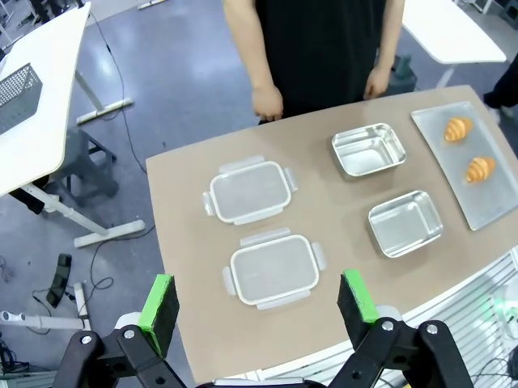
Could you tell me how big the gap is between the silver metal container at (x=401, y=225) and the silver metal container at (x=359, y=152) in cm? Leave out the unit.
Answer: 9.2
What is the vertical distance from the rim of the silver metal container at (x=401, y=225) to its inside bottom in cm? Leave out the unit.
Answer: 5.4
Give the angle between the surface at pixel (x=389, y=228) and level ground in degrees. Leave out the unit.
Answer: 2
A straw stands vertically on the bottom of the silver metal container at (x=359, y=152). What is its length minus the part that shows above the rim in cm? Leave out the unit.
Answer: 5.4
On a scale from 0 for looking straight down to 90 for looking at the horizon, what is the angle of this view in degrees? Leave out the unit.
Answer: 23
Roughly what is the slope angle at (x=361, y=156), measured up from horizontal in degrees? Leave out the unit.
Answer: 2
